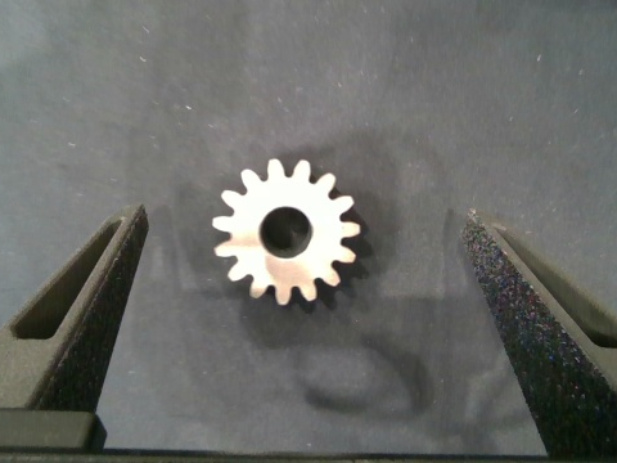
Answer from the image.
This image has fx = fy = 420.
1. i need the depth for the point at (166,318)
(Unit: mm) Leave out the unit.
147
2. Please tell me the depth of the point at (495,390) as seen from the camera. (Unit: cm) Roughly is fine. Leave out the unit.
16
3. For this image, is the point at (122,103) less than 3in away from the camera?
No.
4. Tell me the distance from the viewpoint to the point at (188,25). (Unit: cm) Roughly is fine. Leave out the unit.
14
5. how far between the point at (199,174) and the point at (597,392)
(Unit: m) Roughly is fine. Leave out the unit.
0.12
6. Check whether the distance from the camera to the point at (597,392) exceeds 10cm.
No.
